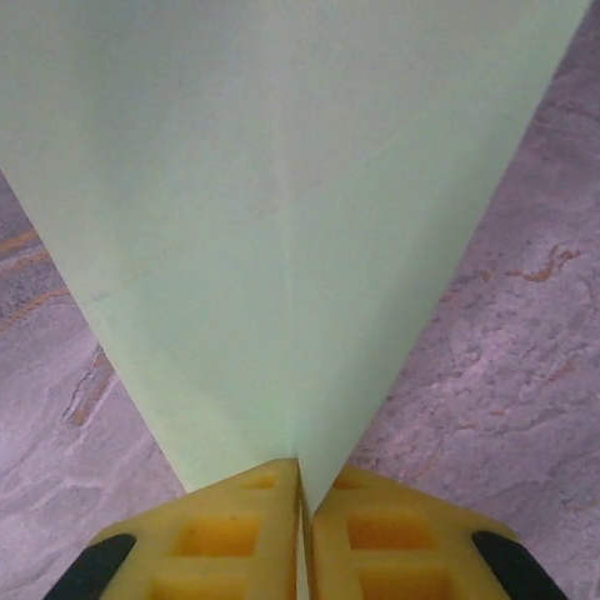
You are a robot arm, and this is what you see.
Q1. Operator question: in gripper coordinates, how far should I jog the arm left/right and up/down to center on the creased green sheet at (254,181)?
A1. left 9 mm and up 53 mm

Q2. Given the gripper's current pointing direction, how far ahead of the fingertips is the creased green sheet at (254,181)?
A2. 20 mm

